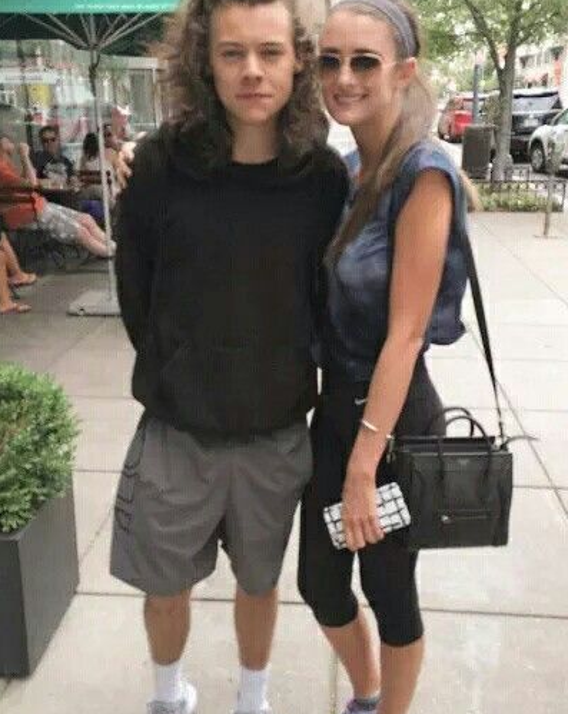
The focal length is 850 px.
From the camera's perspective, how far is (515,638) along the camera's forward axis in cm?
289

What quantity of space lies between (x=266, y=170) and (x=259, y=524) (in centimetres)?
83

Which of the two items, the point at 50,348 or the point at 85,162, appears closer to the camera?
the point at 50,348

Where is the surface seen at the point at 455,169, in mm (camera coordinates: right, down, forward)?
(340, -371, 1689)

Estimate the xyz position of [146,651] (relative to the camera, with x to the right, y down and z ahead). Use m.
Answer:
(-0.45, 0.98, 2.80)

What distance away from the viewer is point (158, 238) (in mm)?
1840

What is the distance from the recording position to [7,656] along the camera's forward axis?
262cm

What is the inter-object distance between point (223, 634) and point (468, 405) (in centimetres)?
266

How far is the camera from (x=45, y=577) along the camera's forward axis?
108 inches

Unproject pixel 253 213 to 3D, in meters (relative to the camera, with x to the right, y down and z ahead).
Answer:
(-0.06, -0.30, 1.80)

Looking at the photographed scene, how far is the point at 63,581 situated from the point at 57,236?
5.91 metres

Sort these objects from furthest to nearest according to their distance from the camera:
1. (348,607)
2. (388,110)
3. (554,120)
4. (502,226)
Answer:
(554,120)
(502,226)
(348,607)
(388,110)

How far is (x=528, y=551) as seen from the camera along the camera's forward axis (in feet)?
11.3

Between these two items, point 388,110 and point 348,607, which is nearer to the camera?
point 388,110

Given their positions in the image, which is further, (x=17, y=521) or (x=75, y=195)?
(x=75, y=195)

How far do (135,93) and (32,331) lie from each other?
1159 cm

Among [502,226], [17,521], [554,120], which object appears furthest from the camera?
[554,120]

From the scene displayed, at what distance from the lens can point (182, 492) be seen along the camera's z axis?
1981 mm

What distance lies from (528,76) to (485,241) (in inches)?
2344

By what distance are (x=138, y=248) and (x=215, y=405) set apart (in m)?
0.39

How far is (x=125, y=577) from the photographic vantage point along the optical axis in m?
2.05

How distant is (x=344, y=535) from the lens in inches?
74.8

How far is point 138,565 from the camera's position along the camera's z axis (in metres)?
2.03
